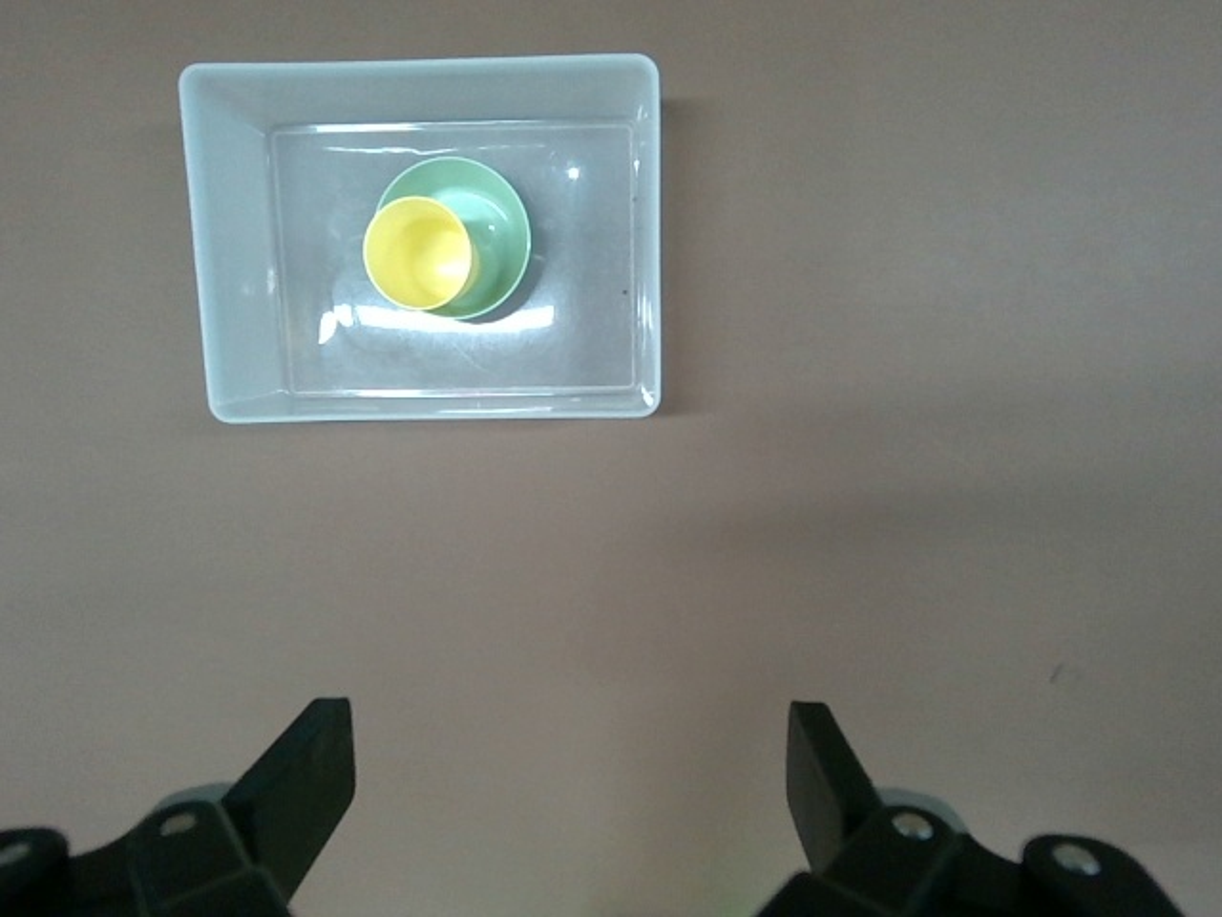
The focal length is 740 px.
[request] Can you estimate how wide the yellow cup actually is?
[reply] 7.8 centimeters
[request] Give me the direct distance from the mint-green bowl at pixel [472, 190] to the yellow cup at pixel [417, 243].
[reply] 8.1 centimeters
[request] Report the depth value at the mint-green bowl.
[reply] 58.8 centimeters
[request] What distance separates the yellow cup from the camera?
[reply] 53.9 centimeters
